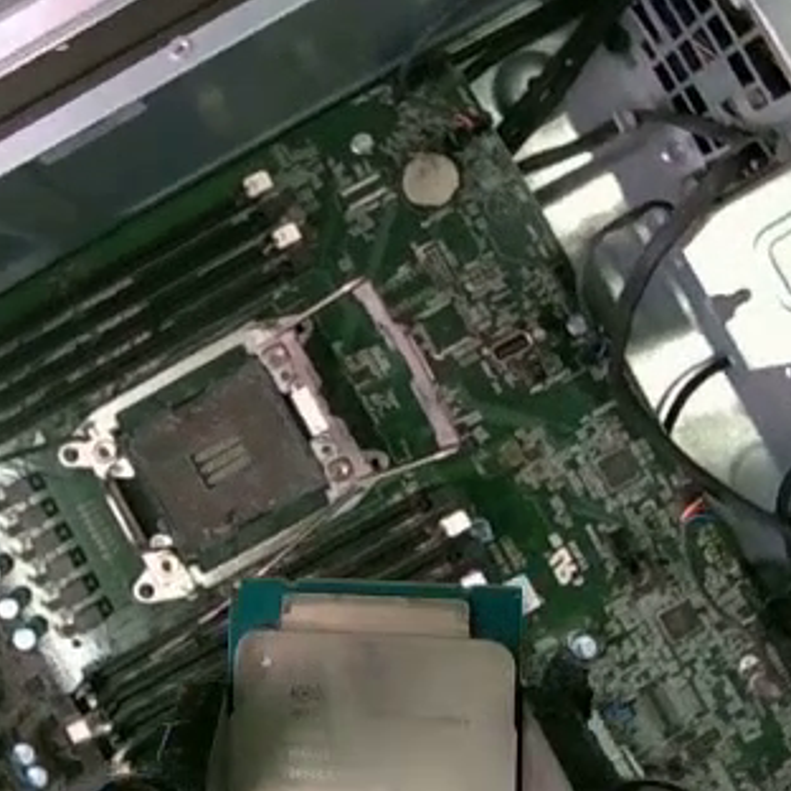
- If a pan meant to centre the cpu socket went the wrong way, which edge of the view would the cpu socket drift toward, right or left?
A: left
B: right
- A
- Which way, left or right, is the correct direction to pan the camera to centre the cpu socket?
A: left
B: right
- A
